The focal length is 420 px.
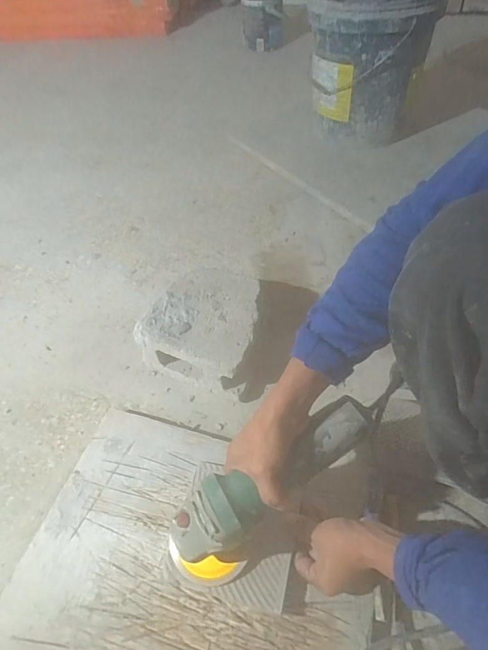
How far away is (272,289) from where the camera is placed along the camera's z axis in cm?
84.4

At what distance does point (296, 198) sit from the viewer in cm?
106.2

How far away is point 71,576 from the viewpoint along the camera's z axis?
20.44 inches

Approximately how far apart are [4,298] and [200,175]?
57.5cm

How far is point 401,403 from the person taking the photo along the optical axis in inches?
24.84

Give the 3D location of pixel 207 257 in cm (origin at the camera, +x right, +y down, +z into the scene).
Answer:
(-8.1, -15.0, 93.5)

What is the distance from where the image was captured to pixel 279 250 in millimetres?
942

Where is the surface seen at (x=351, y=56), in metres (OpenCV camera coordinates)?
(0.252, -0.629, 0.992)

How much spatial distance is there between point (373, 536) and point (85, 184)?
3.615 ft

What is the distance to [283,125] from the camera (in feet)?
4.03

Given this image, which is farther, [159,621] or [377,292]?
[159,621]

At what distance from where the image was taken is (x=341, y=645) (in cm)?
46.2

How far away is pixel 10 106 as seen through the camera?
1.48 m

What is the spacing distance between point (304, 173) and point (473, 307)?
3.202ft

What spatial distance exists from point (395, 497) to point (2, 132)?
153.4 centimetres

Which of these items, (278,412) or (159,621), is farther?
(159,621)

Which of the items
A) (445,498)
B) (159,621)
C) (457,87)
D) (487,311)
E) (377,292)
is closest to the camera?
(487,311)

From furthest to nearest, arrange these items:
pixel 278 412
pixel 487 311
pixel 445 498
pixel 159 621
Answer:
pixel 445 498 → pixel 159 621 → pixel 278 412 → pixel 487 311

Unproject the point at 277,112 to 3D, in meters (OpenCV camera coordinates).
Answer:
(0.097, -0.618, 1.231)

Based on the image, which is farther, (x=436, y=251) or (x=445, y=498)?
(x=445, y=498)

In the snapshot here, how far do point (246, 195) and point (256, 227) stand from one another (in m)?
0.13

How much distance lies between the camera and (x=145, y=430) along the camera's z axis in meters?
0.64
